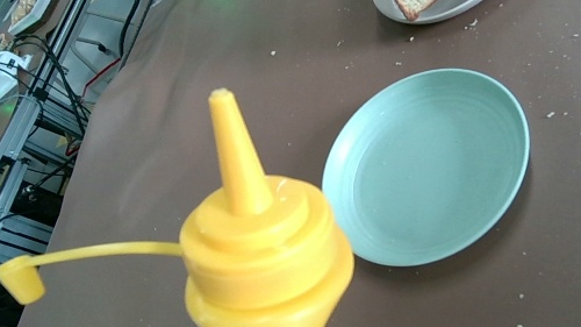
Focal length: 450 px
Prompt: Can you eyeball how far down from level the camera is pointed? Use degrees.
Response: Approximately 40°

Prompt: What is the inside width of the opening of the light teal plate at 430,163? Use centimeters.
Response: Approximately 18.5 cm

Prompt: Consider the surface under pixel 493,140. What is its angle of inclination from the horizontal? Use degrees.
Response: Approximately 15°

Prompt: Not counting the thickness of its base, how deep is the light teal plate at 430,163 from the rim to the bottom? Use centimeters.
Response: Approximately 2.2 cm

